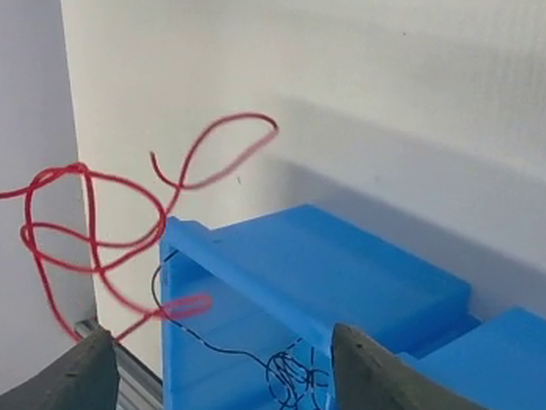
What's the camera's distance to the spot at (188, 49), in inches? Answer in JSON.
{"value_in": 19.1}
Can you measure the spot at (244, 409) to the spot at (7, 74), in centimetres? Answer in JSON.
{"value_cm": 47.6}
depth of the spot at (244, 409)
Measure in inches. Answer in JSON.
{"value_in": 17.8}
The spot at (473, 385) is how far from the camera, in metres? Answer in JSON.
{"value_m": 0.249}
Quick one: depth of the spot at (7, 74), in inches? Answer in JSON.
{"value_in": 27.1}
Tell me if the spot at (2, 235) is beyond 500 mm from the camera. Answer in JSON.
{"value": true}
